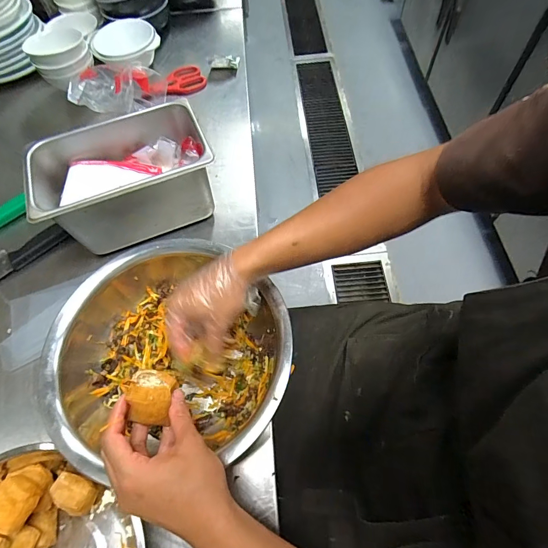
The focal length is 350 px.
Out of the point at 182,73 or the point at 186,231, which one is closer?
the point at 186,231

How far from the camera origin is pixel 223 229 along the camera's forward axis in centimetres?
61.2

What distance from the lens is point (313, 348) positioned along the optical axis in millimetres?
557

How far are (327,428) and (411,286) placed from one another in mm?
1040

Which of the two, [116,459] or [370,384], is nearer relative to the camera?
[116,459]

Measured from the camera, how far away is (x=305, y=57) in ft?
6.935

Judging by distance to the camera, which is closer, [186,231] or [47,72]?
[186,231]

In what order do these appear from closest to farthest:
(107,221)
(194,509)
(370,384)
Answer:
1. (194,509)
2. (370,384)
3. (107,221)

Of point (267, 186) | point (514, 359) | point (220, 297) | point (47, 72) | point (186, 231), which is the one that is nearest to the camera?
point (514, 359)

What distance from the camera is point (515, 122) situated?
0.284m

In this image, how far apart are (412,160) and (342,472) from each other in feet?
1.279

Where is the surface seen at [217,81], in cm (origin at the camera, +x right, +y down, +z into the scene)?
(-13.2, -45.0, 81.5)

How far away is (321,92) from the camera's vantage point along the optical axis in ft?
7.108

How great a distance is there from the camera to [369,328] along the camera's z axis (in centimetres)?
50.8

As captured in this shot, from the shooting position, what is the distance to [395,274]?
1.388 m

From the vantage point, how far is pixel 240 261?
0.380 metres

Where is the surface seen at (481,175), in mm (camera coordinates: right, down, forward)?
(182, -86, 305)

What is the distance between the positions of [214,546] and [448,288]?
4.355 ft

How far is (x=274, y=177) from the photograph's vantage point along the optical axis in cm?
165.6

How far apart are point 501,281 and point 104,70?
1.429 meters

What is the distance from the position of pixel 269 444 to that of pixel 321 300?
3.295ft

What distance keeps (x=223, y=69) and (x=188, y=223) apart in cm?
44.3

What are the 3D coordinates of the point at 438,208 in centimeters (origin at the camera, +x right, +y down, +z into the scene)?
(18.5, -7.4, 39.3)
